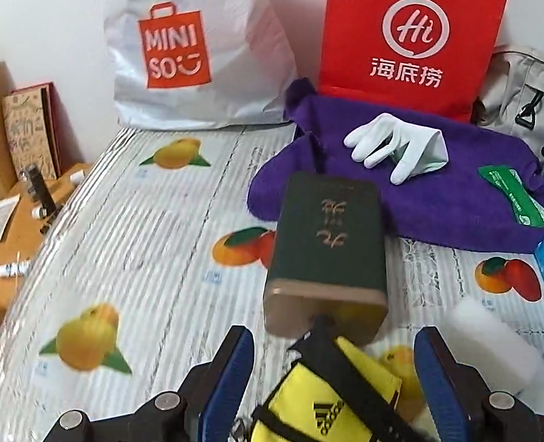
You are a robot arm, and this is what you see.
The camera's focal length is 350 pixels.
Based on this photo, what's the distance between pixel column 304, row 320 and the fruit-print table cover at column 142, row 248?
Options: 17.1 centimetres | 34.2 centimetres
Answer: 17.1 centimetres
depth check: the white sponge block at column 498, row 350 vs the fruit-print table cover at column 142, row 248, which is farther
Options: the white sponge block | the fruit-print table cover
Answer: the fruit-print table cover
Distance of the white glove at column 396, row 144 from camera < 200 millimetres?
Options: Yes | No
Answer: No
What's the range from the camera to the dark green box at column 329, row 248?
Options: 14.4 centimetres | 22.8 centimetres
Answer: 22.8 centimetres
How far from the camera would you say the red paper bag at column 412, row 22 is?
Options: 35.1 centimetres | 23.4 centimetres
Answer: 35.1 centimetres
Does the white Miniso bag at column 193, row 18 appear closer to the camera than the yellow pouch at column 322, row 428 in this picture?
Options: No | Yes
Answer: No
